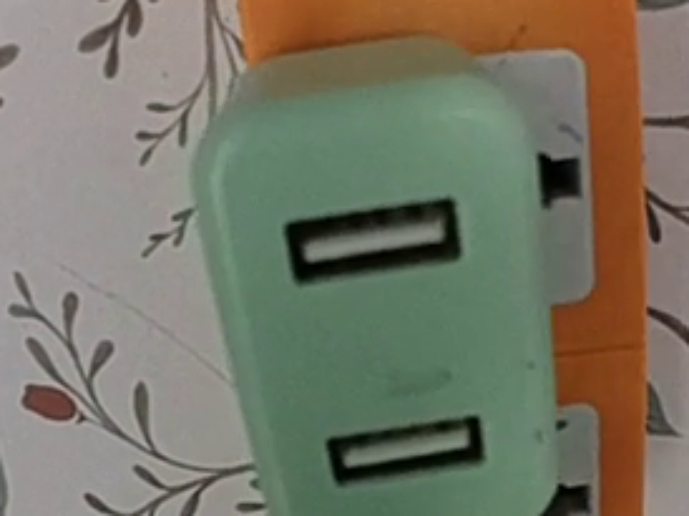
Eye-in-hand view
Estimate the true distance between the point at (660, 56) and the point at (396, 489). Use centimetres. Tell me briefly.
=> Straight-line distance, the point at (660, 56) to the point at (396, 489): 9.5 centimetres.
Estimate the true distance between the point at (624, 172) and the point at (245, 494). Use centimetres. Tell me briefly.
=> Straight-line distance, the point at (624, 172) to the point at (245, 494): 9.4 centimetres.
Estimate the true distance between the point at (44, 21) and the point at (174, 263). Use centimetres. Tell me briefly.
=> Straight-line distance, the point at (44, 21) to the point at (174, 263): 4.6 centimetres.
